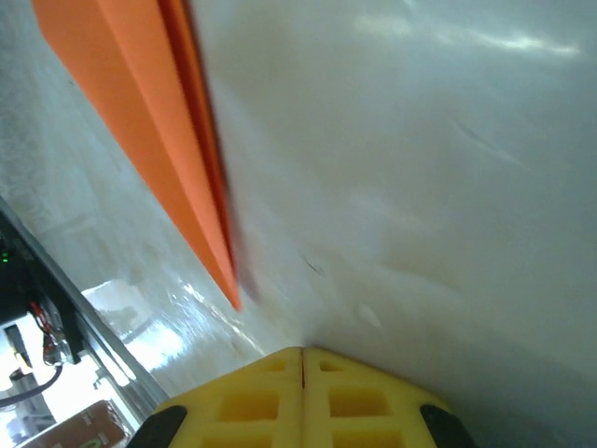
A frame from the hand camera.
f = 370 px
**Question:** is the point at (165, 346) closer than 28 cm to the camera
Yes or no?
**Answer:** yes

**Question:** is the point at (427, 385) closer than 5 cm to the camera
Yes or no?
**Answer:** no

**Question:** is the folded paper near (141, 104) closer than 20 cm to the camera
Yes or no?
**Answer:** yes

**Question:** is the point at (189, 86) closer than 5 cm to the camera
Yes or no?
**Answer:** no

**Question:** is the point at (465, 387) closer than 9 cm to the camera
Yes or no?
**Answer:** yes

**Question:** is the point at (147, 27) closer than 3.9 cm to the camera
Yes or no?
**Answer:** no

